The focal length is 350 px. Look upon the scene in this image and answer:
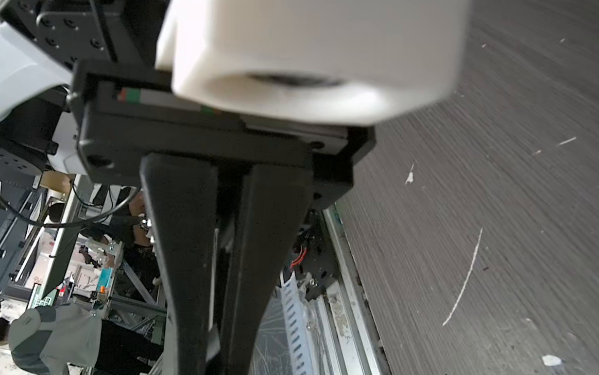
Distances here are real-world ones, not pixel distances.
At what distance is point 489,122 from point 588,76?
0.064 m

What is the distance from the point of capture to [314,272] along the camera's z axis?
1.463ft

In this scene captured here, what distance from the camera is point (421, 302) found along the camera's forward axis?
12.70 inches

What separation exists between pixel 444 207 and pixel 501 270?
0.240 ft

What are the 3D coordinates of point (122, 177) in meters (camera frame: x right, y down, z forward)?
(-0.055, -0.003, 0.099)

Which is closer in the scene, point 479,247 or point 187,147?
point 187,147

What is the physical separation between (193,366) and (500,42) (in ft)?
1.221

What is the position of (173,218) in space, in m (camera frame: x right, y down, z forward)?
(-0.036, 0.008, 0.093)

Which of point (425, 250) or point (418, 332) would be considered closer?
point (418, 332)

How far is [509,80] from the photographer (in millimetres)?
335

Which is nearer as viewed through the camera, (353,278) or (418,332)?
(418,332)

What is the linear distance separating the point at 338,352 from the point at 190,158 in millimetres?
343

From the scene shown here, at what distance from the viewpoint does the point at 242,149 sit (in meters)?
0.102

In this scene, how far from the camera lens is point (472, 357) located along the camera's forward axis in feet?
0.895

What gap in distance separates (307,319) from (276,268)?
35.4 cm

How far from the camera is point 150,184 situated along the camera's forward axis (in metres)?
0.092

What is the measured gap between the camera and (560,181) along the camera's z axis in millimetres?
273

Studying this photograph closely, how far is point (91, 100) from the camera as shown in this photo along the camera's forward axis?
9.2cm

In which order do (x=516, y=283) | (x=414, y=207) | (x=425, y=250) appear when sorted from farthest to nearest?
(x=414, y=207) > (x=425, y=250) > (x=516, y=283)

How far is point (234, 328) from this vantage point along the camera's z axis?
0.324 ft

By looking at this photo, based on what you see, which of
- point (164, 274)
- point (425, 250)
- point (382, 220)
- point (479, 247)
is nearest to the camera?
point (164, 274)

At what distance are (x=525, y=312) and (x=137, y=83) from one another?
0.276 m

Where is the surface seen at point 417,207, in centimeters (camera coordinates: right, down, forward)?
(11.1, 2.0, 36.5)
